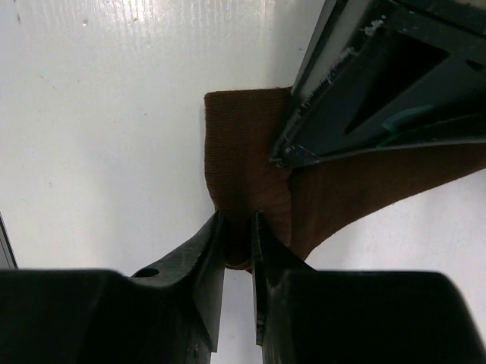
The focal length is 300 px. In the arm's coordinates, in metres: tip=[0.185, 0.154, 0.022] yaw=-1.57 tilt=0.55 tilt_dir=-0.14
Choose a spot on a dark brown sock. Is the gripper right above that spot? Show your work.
Dark brown sock: at (247, 144)
Going straight down, the gripper lands at: (238, 217)
Offset right in the picture ≈ 0.005 m
Offset up in the picture ≈ 0.037 m
Picture right, in the arm's axes = (cos(yaw), sin(yaw)) = (cos(-1.57), sin(-1.57)) = (0.001, -1.000)
Picture up, in the arm's axes = (-sin(yaw), cos(yaw)) = (1.000, 0.001)
Move = offset right × picture right + offset up × picture up = 0.005 × (0.001, -1.000) + 0.037 × (1.000, 0.001) = (0.037, -0.005) m
New position = tip + move = (0.185, 0.154) + (0.037, -0.005) = (0.222, 0.149) m
Length of the move = √(0.037² + (-0.005)²) = 0.037 m
Lined up (within 0.02 m)? 0.037 ≥ 0.02, so no
